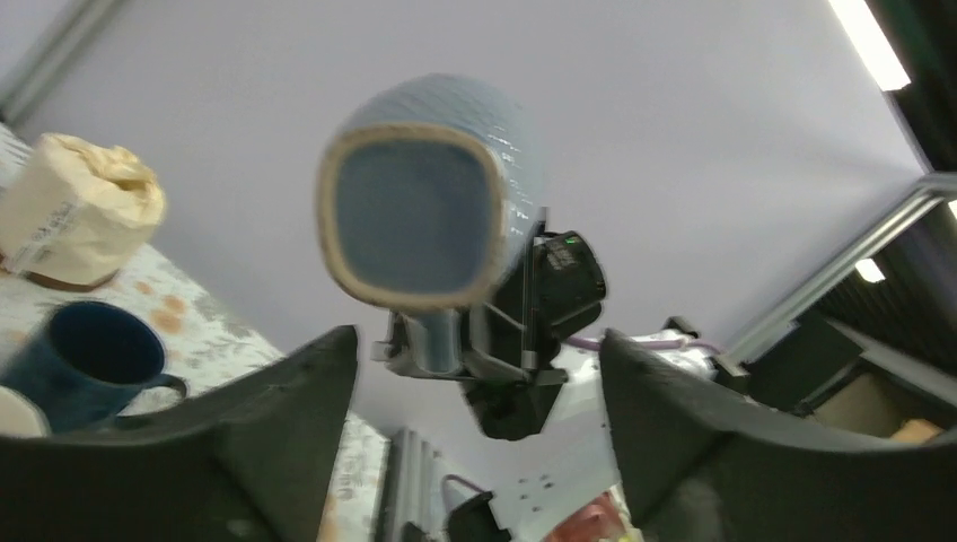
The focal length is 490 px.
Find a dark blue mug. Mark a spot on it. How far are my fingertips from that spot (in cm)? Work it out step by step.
Where the fingertips would meet: pixel (473, 337), depth ≈ 14.9 cm
Dark blue mug: pixel (90, 360), depth ≈ 41.7 cm
Ahead = object depth - fingertip depth = 41.7 - 14.9 = 26.8 cm
Right of the fingertips ≈ -33.6 cm
Down from the fingertips ≈ 5.5 cm
Distance = √(ahead² + right² + down²) = √(26.8² + (-33.6)² + 5.5²) = 43.3 cm
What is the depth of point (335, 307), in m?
0.77
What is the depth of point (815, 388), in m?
0.90
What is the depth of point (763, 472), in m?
0.06
